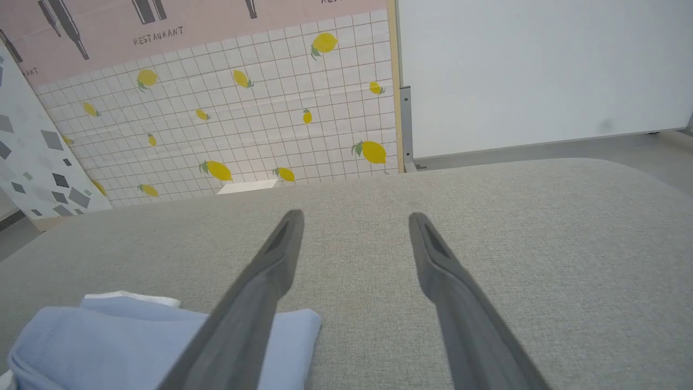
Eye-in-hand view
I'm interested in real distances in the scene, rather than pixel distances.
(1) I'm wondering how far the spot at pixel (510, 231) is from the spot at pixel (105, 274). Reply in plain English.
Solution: The spot at pixel (105, 274) and the spot at pixel (510, 231) sit about 46.7 cm from each other.
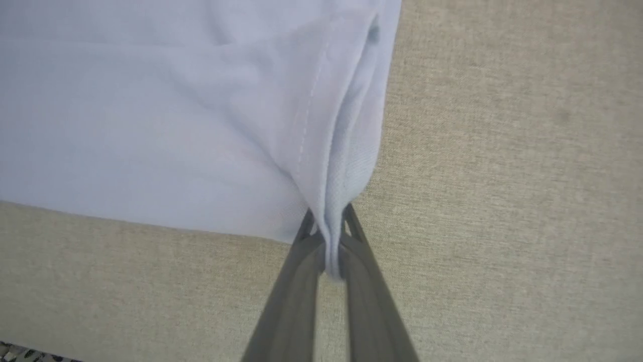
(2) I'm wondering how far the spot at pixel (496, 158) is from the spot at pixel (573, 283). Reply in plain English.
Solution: The spot at pixel (573, 283) and the spot at pixel (496, 158) sit about 8.8 cm from each other.
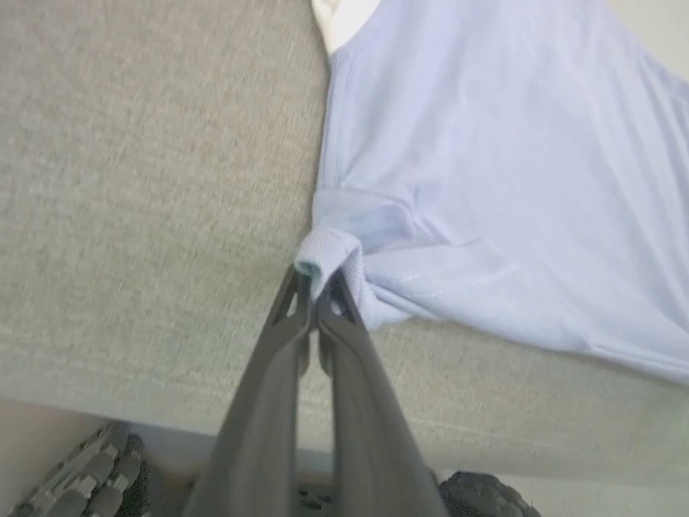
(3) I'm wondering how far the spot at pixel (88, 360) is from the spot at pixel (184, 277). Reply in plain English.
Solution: The spot at pixel (184, 277) and the spot at pixel (88, 360) sit about 5.2 cm from each other.
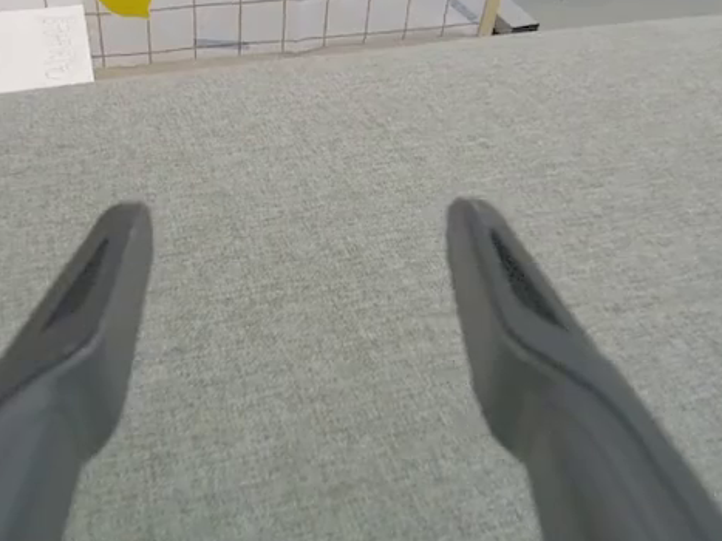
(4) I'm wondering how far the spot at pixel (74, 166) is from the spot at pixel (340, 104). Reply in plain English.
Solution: The spot at pixel (340, 104) and the spot at pixel (74, 166) sit about 8.8 cm from each other.
